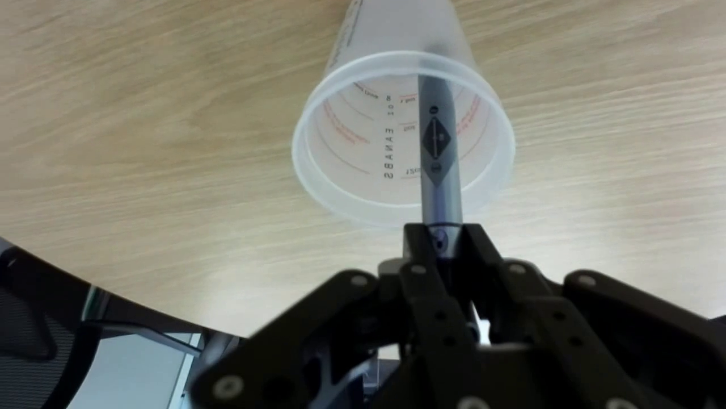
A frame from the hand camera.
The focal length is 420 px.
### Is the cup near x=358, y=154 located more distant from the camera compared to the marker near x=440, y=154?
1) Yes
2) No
1)

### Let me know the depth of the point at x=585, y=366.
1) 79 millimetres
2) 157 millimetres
1)

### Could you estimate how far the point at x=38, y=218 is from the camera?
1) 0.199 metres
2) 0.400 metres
2)

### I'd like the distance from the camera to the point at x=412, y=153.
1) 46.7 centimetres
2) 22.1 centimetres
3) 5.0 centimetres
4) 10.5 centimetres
2)

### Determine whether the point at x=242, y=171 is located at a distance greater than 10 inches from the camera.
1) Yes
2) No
1)

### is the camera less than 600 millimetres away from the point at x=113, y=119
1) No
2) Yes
2)

